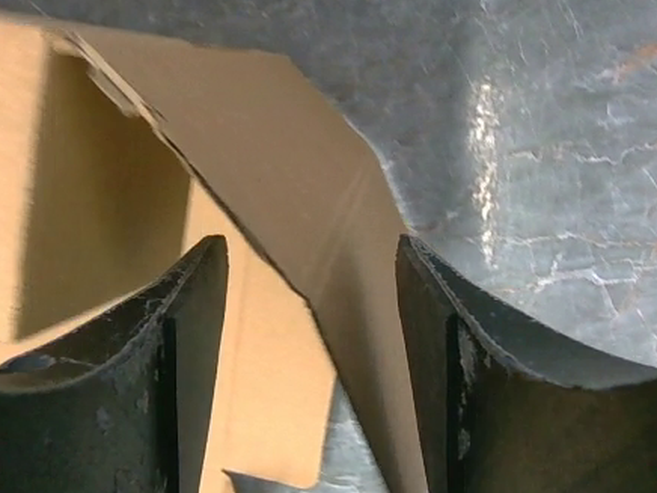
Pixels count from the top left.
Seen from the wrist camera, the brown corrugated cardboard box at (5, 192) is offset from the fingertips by 5.5 cm to the left.
